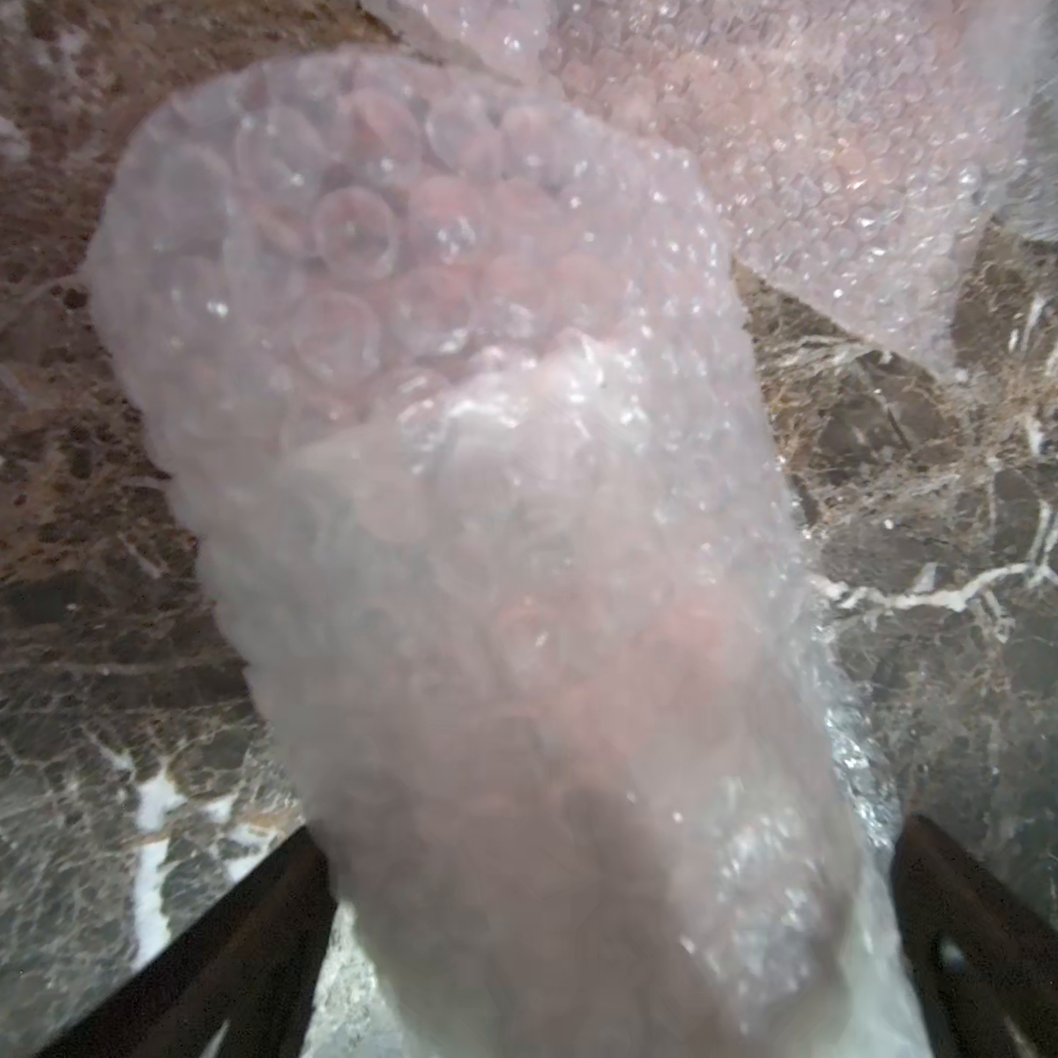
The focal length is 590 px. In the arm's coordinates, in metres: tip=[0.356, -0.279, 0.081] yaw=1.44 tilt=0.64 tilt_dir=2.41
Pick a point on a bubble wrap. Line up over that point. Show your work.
Bubble wrap: at (847, 119)
Where the gripper would land: (518, 735)
Offset right in the image ≈ 0.101 m
Offset up in the image ≈ 0.172 m
Image right, in the arm's axes = (cos(yaw), sin(yaw)) = (cos(1.44), sin(1.44)) = (0.130, 0.991)
Image up, in the arm's axes = (-sin(yaw), cos(yaw)) = (-0.991, 0.130)
Move = offset right · image right + offset up · image up = 0.101 · (0.130, 0.991) + 0.172 · (-0.991, 0.130) = (-0.157, 0.122) m
Target = tip + move = (0.356, -0.279) + (-0.157, 0.122) = (0.199, -0.157) m
Length of the move = √((-0.157)² + 0.122²) = 0.199 m
Lined up to begin with (within 0.02 m)? 0.199 ≥ 0.02, so no
